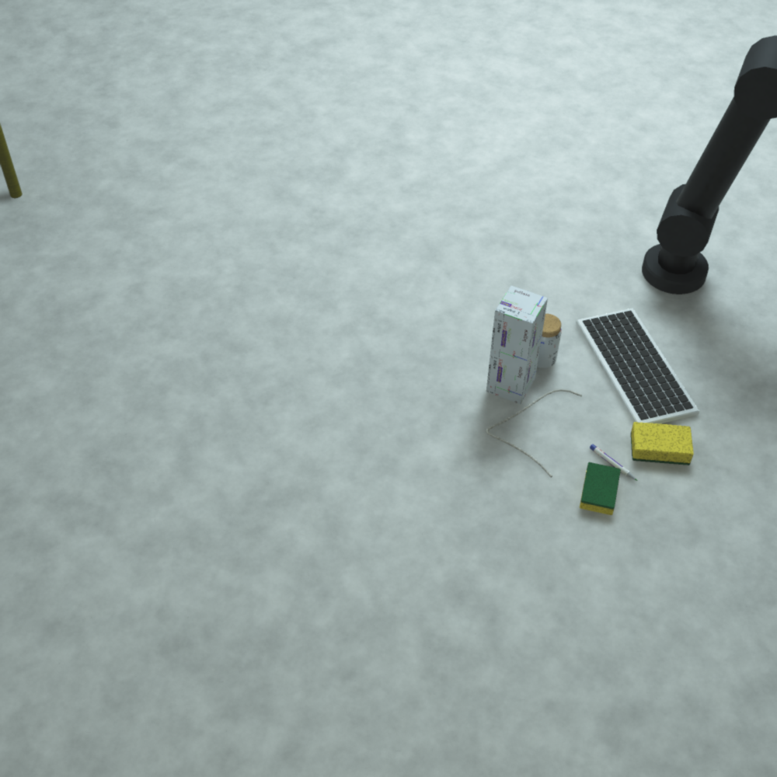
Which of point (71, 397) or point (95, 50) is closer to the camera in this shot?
point (71, 397)

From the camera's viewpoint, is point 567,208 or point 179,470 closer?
point 179,470

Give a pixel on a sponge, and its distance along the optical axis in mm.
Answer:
(600, 488), 1929 mm

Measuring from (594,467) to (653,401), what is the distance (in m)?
0.221

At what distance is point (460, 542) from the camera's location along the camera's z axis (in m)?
1.879

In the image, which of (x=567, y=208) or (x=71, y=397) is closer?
(x=71, y=397)

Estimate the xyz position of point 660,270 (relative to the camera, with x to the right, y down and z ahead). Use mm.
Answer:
(589, -255, 2307)

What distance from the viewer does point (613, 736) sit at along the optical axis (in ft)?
5.392

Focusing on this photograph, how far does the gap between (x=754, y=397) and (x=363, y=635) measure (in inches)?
36.57

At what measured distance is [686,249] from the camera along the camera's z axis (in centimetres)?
222.3

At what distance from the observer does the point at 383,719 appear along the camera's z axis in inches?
65.36

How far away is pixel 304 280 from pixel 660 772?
1.243 m

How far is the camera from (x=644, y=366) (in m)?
2.142

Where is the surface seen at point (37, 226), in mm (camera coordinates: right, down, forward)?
(-806, -372, 2450)

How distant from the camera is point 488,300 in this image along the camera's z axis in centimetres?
229.3

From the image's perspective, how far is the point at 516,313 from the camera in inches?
76.58

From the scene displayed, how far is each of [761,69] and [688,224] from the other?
1.221ft

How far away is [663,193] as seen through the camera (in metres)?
2.542
